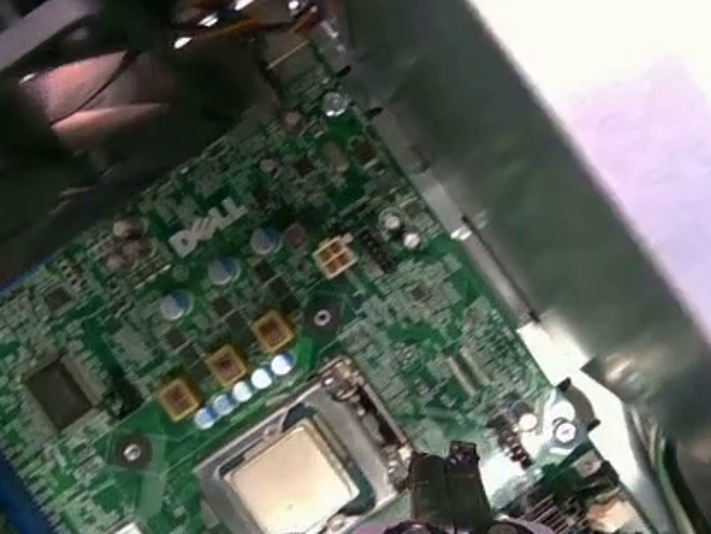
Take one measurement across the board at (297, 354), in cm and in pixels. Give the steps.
Physical size: about 16.1 cm
Endpoints: (54, 525), (458, 243)
Apparent size = sqrt((458 - 54)^2 + (525 - 243)^2) = 493 px
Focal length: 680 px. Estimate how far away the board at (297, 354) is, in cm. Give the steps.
Depth = focal length * physical size / apparent size = 680 * 16.1 / 493 = 22.2 cm
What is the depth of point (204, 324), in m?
0.225
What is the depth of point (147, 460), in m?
0.222
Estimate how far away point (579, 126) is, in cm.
8.8
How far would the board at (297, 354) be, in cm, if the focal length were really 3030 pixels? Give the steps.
Depth = focal length * physical size / apparent size = 3030 * 16.1 / 493 = 99.0 cm
